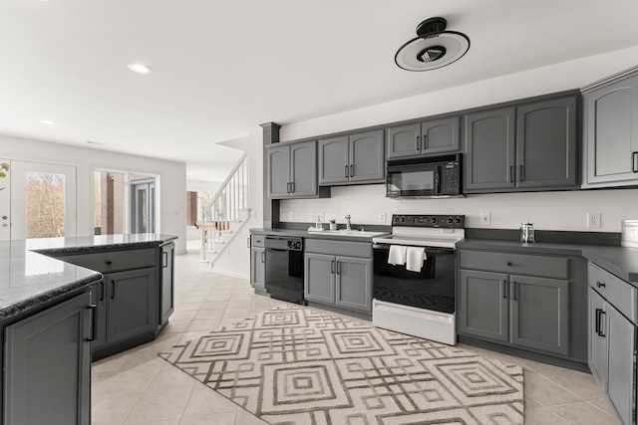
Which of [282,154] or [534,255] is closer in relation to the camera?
[534,255]

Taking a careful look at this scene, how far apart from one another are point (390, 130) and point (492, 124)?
3.27 ft

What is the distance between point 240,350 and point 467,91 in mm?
3414

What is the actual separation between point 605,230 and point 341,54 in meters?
2.71

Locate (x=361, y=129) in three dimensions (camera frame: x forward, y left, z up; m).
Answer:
(3.52, -0.50, 0.98)

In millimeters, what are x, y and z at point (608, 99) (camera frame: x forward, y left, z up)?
(2178, -2115, 830)

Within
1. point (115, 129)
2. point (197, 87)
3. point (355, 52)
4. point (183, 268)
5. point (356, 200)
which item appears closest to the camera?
point (355, 52)

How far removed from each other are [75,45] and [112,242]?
1.68 metres

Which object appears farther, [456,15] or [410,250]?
[410,250]

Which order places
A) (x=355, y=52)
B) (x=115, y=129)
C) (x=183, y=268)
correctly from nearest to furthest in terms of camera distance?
(x=355, y=52), (x=115, y=129), (x=183, y=268)

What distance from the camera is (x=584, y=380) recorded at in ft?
6.92

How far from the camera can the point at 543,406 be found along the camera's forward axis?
183 centimetres

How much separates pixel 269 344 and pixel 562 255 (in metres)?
2.44

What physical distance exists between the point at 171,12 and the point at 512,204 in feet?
10.9

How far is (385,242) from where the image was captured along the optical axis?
2984 mm

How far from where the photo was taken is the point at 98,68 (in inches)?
113

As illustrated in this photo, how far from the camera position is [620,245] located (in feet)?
7.95

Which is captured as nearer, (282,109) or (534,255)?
(534,255)

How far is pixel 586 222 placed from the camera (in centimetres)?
259

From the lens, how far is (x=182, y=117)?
4406 mm

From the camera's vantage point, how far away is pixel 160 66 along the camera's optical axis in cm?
285

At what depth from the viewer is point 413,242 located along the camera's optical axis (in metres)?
2.82

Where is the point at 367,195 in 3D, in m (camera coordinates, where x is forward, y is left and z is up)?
(3.83, -0.62, 0.22)
